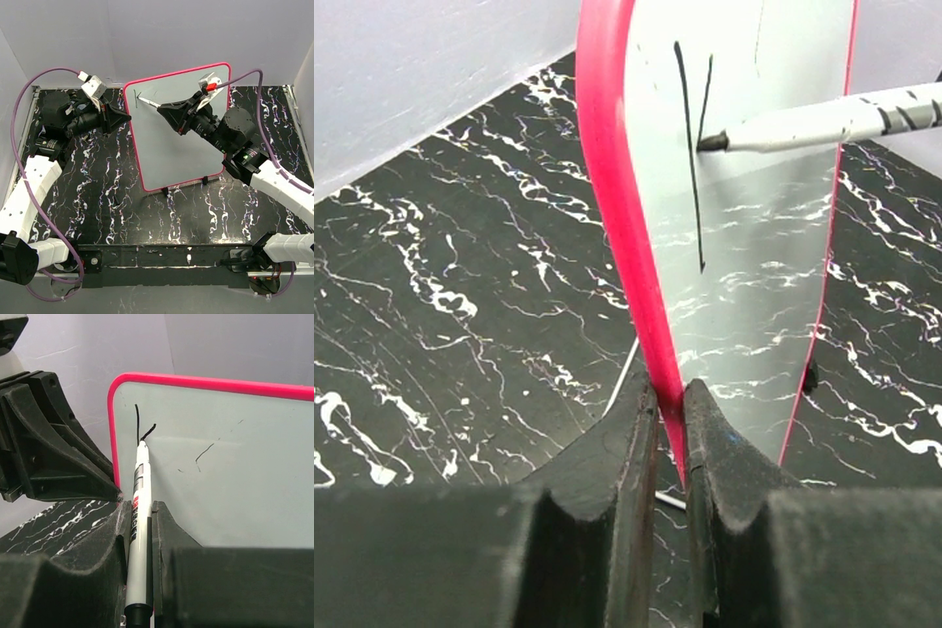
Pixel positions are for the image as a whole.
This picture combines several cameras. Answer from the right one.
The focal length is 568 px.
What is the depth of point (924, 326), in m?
0.596
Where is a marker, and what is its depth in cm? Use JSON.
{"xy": [840, 117], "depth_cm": 12.3}
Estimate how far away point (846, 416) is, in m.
0.519
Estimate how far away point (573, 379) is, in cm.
49.0
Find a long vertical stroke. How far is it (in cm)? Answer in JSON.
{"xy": [691, 157], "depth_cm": 11.5}
